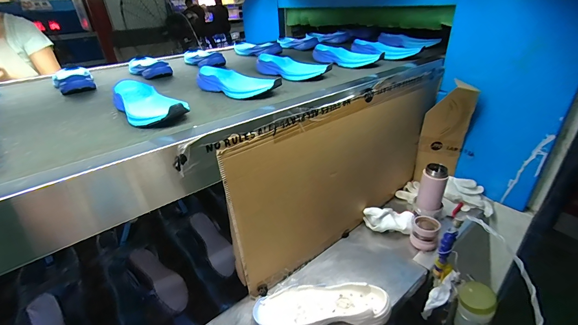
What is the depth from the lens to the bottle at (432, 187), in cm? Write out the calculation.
Opposite edges: (438, 163), (425, 211)
Real size across the view: about 14.1 cm
Size in pixels = sqrt((438 - 425)^2 + (211 - 163)^2) = 50 px
Focal length: about 290 px
Depth = focal length * real size / size in pixels = 290 * 14.1 / 50 = 81.8 cm
